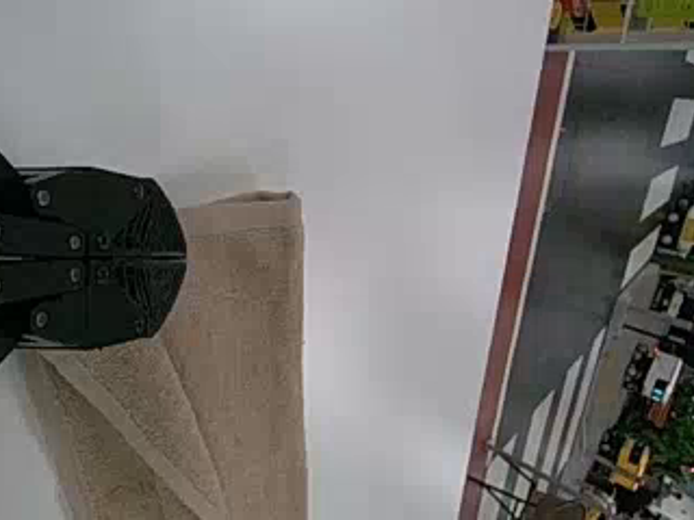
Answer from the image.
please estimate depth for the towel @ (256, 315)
I'd estimate 0.287 m.
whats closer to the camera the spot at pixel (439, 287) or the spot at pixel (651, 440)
The nearer one is the spot at pixel (439, 287).
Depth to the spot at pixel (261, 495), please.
Around 0.342 m.
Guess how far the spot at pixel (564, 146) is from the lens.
The depth is 3.070 m.
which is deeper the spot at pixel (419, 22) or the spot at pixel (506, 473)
The more distant is the spot at pixel (506, 473).
